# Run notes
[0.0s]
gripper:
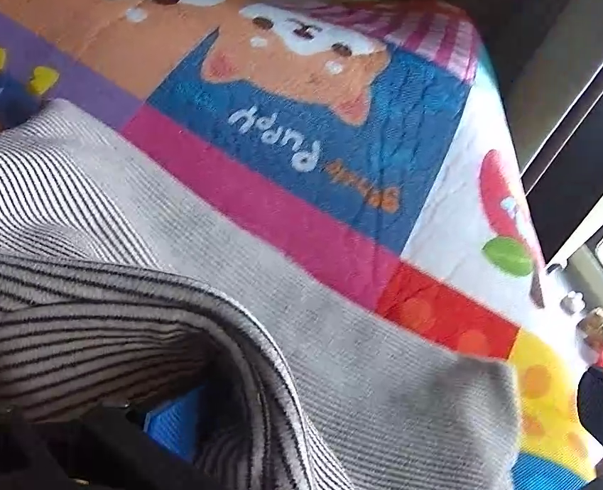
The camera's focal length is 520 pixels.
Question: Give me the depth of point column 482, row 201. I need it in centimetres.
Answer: 36.1

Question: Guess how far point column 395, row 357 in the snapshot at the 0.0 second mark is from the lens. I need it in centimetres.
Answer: 25.2

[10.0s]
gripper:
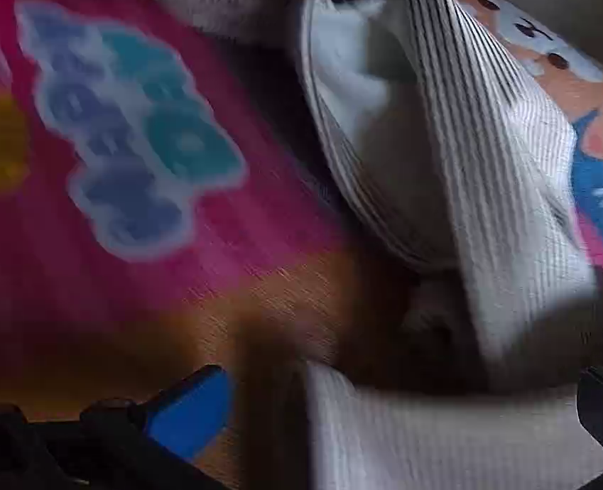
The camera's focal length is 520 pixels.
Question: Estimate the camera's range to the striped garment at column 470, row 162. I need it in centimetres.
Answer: 19.2

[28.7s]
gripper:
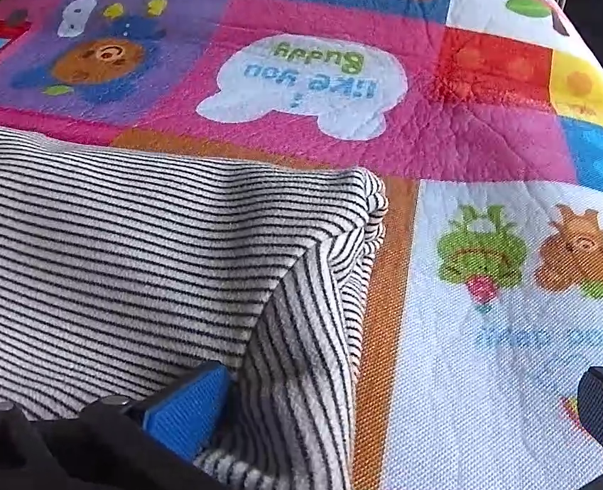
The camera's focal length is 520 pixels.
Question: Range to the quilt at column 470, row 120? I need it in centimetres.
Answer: 34.9

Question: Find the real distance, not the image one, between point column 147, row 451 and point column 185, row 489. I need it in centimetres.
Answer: 1.4

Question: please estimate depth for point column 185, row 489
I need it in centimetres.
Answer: 6.8

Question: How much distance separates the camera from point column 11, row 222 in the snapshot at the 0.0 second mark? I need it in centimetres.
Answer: 17.4

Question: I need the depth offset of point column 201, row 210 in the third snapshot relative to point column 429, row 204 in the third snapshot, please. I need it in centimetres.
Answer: -9.2

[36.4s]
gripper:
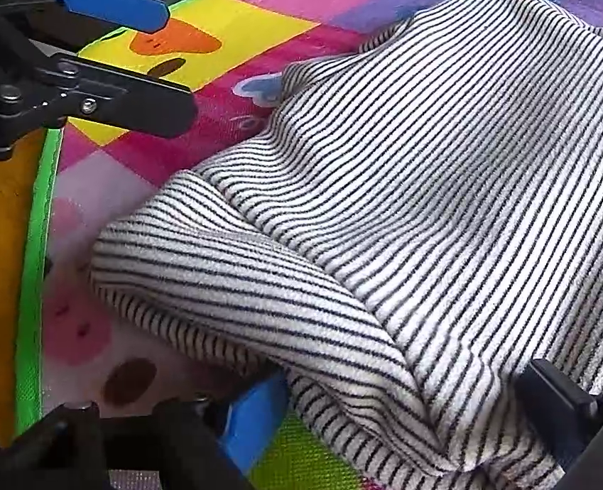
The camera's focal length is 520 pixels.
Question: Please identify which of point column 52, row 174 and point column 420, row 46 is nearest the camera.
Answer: point column 420, row 46

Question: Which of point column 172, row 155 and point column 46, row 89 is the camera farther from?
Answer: point column 172, row 155

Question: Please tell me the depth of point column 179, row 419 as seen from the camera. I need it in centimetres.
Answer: 8.8

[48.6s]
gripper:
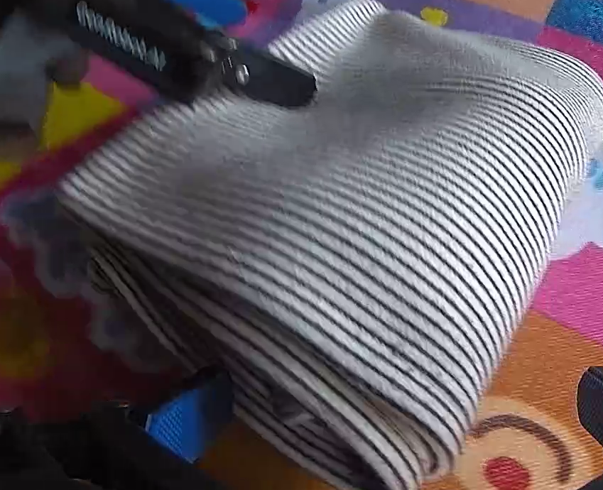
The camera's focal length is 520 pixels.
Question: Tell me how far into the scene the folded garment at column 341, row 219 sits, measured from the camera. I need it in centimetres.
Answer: 13.7

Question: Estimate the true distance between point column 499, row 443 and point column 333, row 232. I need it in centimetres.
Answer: 9.2

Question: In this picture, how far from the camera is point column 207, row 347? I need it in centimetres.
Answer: 13.7

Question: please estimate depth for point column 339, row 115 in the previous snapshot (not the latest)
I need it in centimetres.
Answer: 22.1

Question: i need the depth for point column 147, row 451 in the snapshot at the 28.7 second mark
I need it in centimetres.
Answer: 7.9

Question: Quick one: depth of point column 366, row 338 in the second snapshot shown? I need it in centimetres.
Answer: 21.3

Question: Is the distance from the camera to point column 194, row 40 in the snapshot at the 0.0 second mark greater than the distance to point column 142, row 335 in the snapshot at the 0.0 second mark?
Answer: Yes

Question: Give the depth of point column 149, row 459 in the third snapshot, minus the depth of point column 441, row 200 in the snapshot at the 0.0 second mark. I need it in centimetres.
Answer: -27.6

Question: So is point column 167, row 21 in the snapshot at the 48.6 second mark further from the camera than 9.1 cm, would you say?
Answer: Yes

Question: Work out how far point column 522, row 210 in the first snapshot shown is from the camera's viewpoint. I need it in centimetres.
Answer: 38.7

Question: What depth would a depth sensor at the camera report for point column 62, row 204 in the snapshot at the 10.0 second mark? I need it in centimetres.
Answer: 17.4

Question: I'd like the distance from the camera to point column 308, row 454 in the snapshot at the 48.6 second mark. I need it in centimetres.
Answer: 12.6

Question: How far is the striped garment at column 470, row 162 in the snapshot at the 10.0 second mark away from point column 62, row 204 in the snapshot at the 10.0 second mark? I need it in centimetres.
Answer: 15.0

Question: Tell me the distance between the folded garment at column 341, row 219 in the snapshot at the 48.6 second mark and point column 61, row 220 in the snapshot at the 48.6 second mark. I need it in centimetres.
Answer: 17.1

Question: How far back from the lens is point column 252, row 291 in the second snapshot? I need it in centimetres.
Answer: 20.0

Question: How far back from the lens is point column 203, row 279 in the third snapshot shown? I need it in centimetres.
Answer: 17.2

